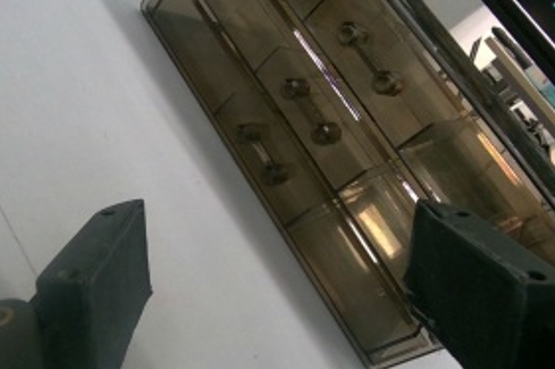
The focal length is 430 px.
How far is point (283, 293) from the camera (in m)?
0.197
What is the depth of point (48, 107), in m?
0.168
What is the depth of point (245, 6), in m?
0.207
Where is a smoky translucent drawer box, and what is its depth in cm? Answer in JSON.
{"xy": [356, 133], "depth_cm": 18.6}
